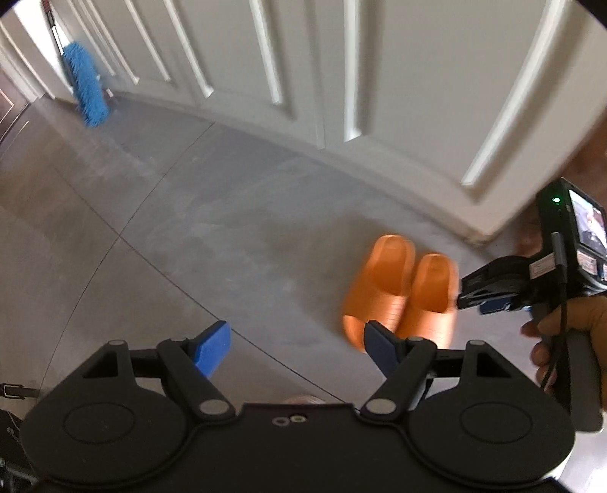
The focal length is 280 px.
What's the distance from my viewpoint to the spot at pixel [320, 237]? Approximately 0.623 m.
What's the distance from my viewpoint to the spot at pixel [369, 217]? Approximately 0.626 m.
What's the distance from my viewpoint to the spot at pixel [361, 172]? Approximately 0.618 m.
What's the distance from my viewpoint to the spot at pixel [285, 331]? Approximately 0.564 m.
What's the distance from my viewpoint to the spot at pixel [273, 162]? Approximately 0.707 m.
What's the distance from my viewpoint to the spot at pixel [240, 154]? Approximately 0.729 m.
